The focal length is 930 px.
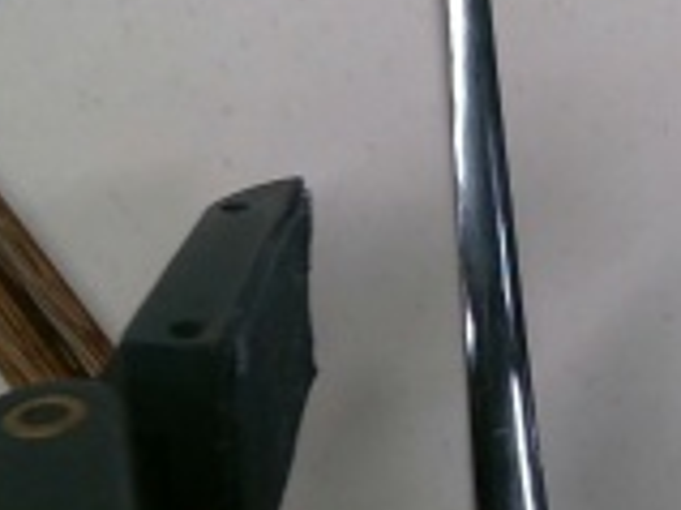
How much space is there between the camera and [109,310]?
4.47 inches

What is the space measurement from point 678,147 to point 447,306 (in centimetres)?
4.2

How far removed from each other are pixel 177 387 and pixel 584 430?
0.071 m

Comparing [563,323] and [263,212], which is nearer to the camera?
[263,212]

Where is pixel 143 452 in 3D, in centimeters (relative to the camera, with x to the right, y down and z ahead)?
(-1.5, 1.5, 7.3)

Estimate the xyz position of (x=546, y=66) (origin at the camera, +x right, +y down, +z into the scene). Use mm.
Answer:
(29, -26, 126)

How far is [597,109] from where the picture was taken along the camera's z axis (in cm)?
12.7

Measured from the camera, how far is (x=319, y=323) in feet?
0.388

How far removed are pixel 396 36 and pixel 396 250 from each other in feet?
0.093

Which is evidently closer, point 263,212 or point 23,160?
point 263,212

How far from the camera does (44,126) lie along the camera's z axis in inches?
4.48

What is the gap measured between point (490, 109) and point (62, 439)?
7.6 cm

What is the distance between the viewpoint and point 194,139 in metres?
0.117

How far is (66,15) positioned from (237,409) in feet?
0.209

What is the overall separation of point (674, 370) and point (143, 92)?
0.264 ft

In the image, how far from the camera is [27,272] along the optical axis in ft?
0.361

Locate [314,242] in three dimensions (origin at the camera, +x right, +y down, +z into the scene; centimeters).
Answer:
(-0.3, -0.2, 11.9)

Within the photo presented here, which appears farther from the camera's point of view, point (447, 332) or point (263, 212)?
point (447, 332)

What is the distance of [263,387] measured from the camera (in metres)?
0.080

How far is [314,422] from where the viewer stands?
0.386 ft

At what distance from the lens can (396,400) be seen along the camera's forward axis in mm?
120
